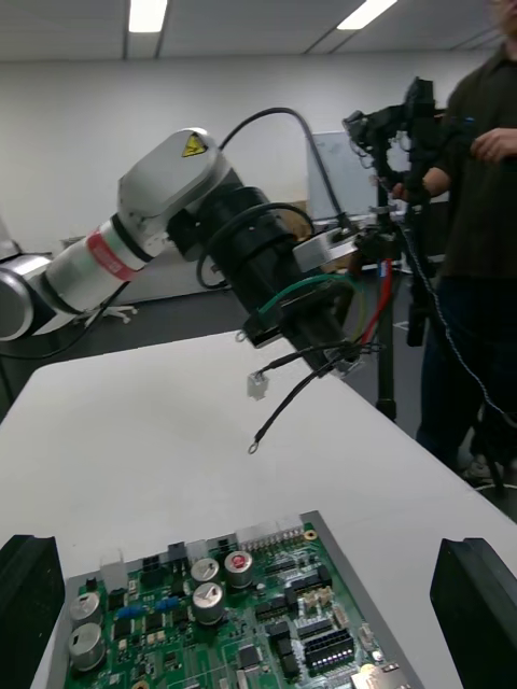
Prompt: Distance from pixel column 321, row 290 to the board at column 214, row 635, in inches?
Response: about 11.5 inches

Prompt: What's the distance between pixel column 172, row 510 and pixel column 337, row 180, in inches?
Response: about 187.4 inches

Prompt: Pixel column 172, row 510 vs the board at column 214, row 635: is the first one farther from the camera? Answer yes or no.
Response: yes

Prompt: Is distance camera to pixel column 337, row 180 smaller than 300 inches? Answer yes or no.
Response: yes

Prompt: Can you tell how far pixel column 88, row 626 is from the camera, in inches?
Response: about 9.5 inches

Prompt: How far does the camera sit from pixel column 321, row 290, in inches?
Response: about 16.1 inches

